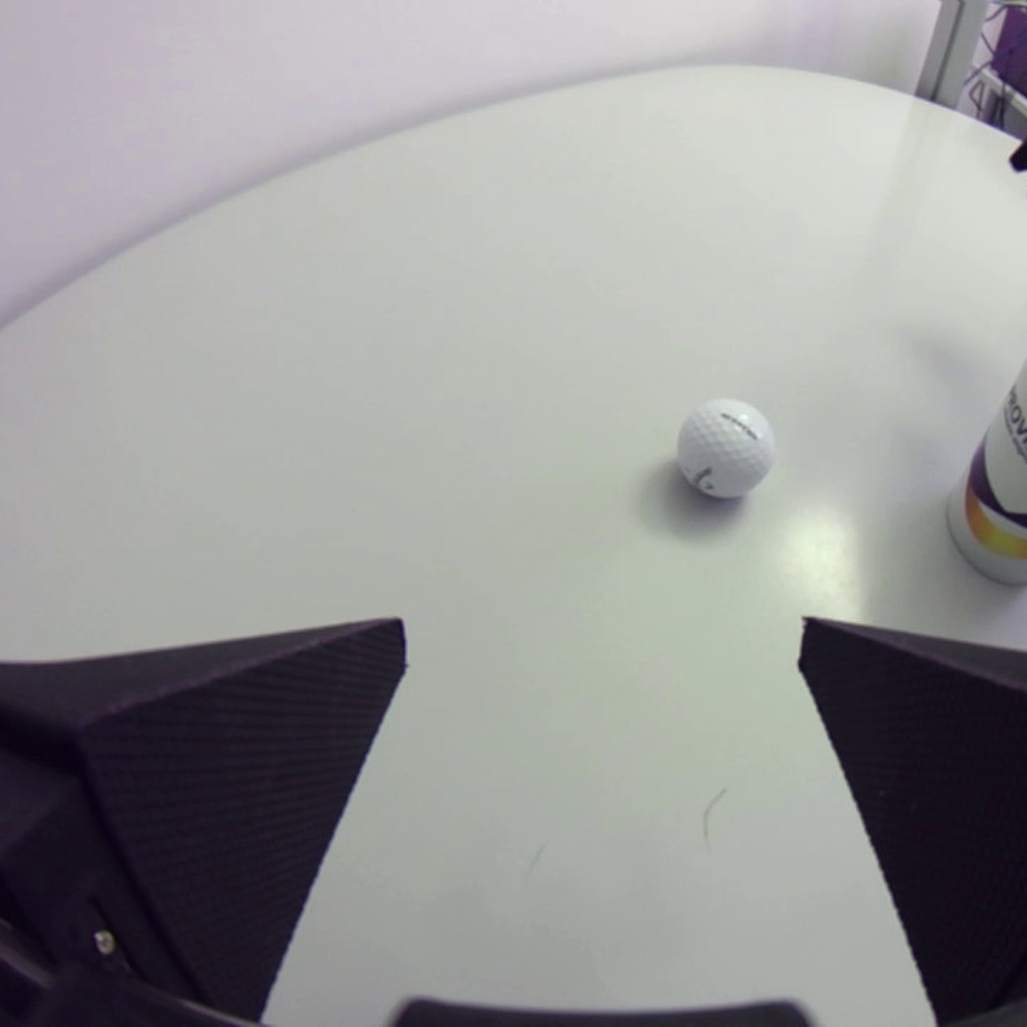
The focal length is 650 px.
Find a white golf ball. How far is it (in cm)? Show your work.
Position in the image: (723, 440)
Edges: (691, 482), (759, 413)
Size in pixels = √((759 − 691)² + (482 − 413)²) = 97 px
Physical size ≈ 4.2 cm
Distance from the camera = focal length × physical size / size in pixels = 650 × 4.2 / 97 = 28.1 cm
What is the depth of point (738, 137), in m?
0.57
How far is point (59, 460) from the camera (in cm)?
27.8
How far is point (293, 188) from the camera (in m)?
0.46
